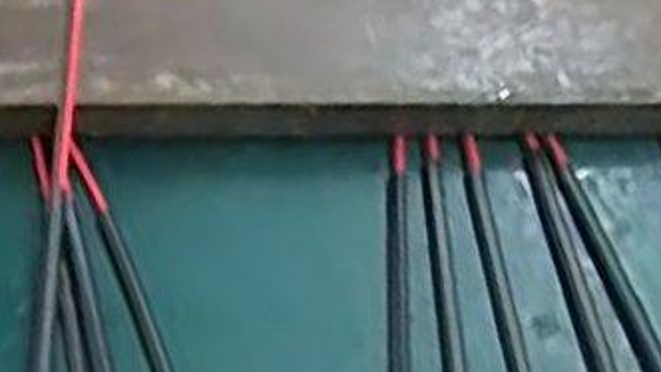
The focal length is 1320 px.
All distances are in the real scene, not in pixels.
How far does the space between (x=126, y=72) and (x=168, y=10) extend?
17 mm

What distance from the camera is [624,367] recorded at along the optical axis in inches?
10.94

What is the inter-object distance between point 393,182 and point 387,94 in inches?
0.82

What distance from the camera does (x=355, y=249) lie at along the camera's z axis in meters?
0.286

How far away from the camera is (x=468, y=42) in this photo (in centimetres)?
28.8

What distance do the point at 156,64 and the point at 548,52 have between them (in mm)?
85

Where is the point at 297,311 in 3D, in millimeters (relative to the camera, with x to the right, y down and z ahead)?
(-7, 27, 284)

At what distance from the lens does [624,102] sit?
28.4 cm

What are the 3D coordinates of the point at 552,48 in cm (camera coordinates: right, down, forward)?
(4.8, -3.0, 28.8)

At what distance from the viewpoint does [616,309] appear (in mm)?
284

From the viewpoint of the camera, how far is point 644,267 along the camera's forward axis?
286 millimetres

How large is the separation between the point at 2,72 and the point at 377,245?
8.7 cm

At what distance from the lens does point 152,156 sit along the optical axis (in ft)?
0.967

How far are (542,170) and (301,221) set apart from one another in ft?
0.180

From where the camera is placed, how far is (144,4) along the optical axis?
11.40 inches

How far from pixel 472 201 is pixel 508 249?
0.014 metres

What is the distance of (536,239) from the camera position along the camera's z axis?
28.9cm

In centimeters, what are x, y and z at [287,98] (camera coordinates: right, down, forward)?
(-0.9, -1.9, 28.1)
